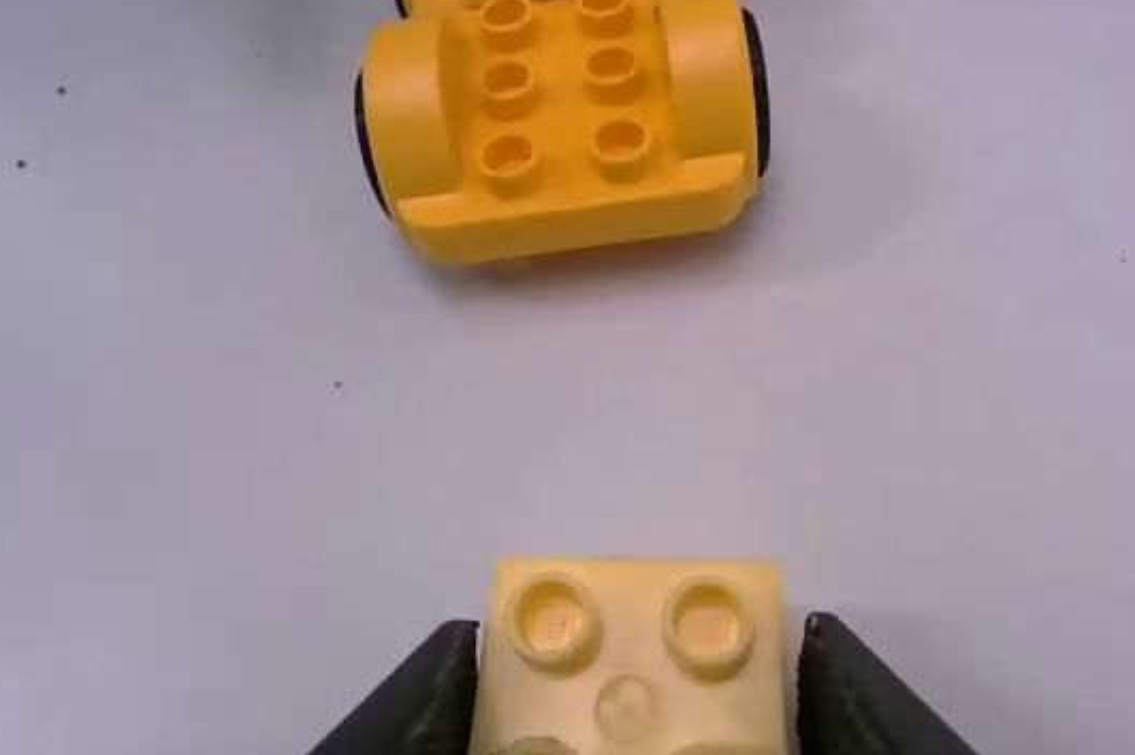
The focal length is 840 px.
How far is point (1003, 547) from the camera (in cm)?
10.9
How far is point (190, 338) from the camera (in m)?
0.139
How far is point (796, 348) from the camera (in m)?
0.127
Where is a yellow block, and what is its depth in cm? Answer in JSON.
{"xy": [587, 118], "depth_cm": 12.6}
